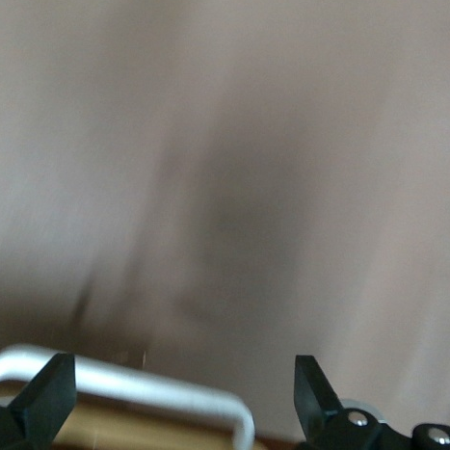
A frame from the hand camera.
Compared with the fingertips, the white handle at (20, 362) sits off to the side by 0.11 m left.
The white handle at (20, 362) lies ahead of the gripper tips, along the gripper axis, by 0.07 m.
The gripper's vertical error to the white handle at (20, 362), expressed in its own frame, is 0.03 m down.
